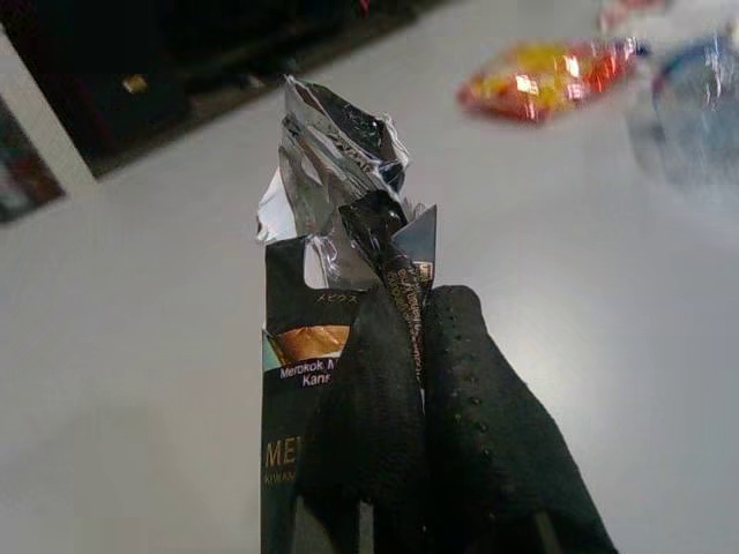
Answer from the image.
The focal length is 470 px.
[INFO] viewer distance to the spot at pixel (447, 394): 7 centimeters
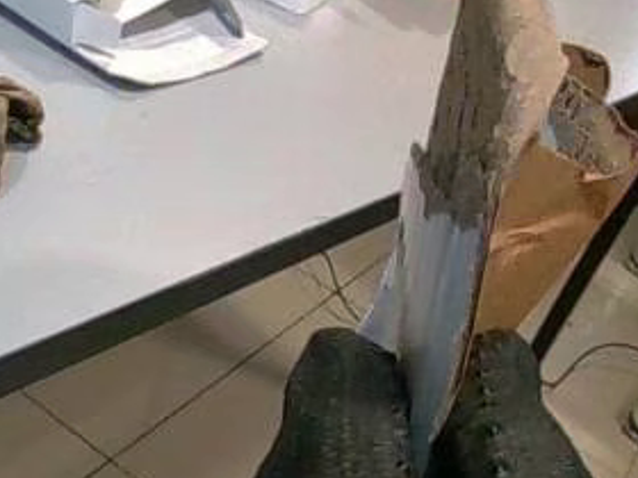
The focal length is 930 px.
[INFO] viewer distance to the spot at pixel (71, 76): 40 centimeters
